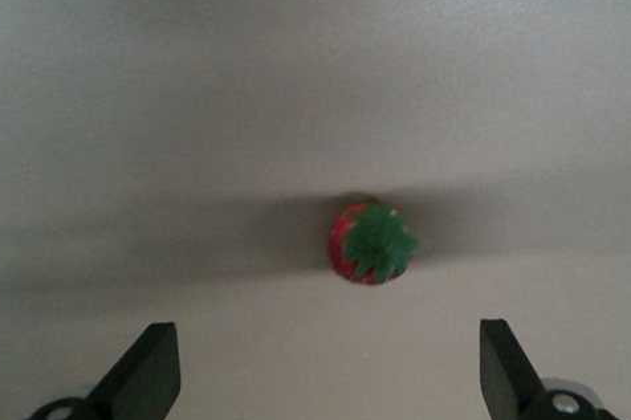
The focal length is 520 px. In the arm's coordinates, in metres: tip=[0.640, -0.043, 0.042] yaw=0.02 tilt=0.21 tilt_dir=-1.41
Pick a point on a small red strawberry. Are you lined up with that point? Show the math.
Small red strawberry: at (370, 243)
Where the gripper would land: (331, 274)
Error right in the picture ≈ 0.014 m
Error up in the picture ≈ 0.015 m
Picture right, in the arm's axes = (cos(yaw), sin(yaw)) = (cos(0.02), sin(0.02)) = (1.000, 0.020)
Picture up, in the arm's axes = (-sin(yaw), cos(yaw)) = (-0.020, 1.000)
Move = error right * picture right + error up * picture up = 0.014 * (1.000, 0.020) + 0.015 * (-0.020, 1.000) = (0.014, 0.015) m
Goal = tip + move = (0.640, -0.043) + (0.014, 0.015) = (0.654, -0.028) m
Length of the move = sqrt(0.014^2 + 0.015^2) = 0.021 m
Lined up (within 0.02 m)? 0.021 >= 0.02, so no
